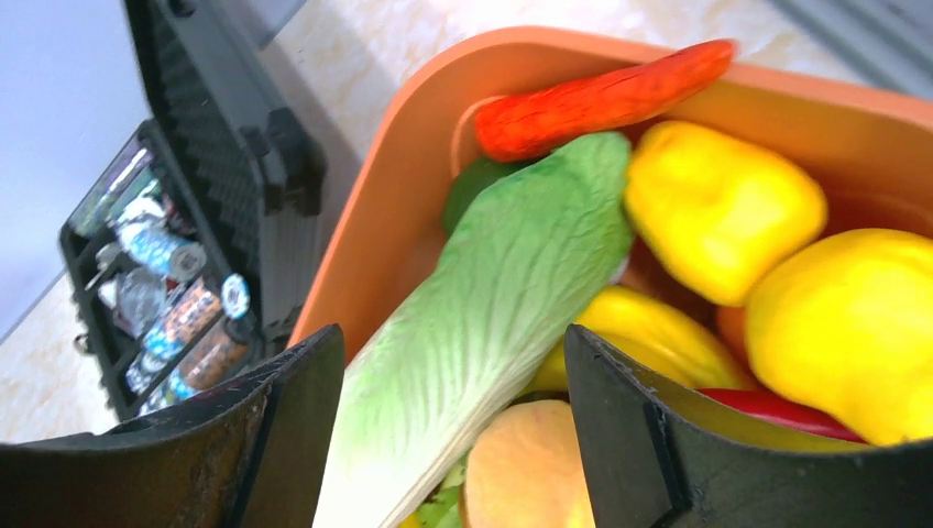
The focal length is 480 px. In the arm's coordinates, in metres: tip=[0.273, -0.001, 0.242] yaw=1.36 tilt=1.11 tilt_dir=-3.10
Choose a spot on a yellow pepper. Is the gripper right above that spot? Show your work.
Yellow pepper: pixel (727, 208)
Going straight down, the gripper lands at: (533, 341)
Error right in the picture: about 0.085 m
Error up in the picture: about 0.056 m
Picture right, in the arm's axes = (cos(yaw), sin(yaw)) = (cos(1.36), sin(1.36)) = (0.209, 0.978)
Picture up, in the arm's axes = (-sin(yaw), cos(yaw)) = (-0.978, 0.209)
Move = error right * picture right + error up * picture up = 0.085 * (0.209, 0.978) + 0.056 * (-0.978, 0.209) = (-0.037, 0.095) m
New position = tip + move = (0.273, -0.001) + (-0.037, 0.095) = (0.236, 0.094) m
Length of the move = sqrt((-0.037)^2 + 0.095^2) = 0.102 m
Lined up (within 0.02 m)? 0.102 >= 0.02, so no
